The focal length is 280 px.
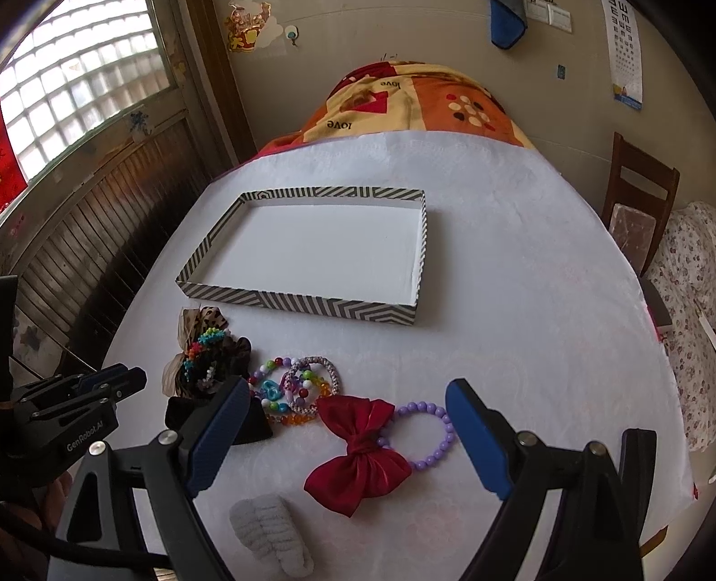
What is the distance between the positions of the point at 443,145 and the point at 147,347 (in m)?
0.613

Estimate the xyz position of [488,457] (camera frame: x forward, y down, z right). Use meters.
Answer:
(0.069, 0.052, 0.042)

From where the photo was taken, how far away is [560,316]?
278 mm

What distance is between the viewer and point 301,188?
44.3 cm

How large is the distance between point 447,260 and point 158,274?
0.475 metres

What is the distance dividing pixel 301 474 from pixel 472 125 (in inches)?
26.34

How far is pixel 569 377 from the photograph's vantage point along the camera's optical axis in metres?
0.229

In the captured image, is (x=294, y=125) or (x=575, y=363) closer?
(x=575, y=363)

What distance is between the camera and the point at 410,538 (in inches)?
6.24

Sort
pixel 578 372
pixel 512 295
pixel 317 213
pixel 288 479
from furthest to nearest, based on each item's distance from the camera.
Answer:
1. pixel 317 213
2. pixel 512 295
3. pixel 578 372
4. pixel 288 479

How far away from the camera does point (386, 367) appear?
26.7cm

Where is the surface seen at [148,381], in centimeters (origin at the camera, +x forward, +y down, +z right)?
(27.0, 11.6, -27.3)

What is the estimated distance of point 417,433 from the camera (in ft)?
0.727

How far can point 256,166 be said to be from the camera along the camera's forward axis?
52.3cm

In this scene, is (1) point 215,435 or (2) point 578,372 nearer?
(1) point 215,435

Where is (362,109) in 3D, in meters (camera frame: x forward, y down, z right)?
(0.528, -0.409, 0.016)

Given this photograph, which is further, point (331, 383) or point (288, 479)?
point (331, 383)

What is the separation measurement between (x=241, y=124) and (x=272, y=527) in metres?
1.005

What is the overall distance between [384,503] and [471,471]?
0.267ft

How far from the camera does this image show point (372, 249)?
1.233 feet

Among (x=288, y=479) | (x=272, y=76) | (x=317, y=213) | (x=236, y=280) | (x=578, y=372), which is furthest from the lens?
(x=272, y=76)

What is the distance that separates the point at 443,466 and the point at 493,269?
24.9cm

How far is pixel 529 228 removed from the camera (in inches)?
15.04
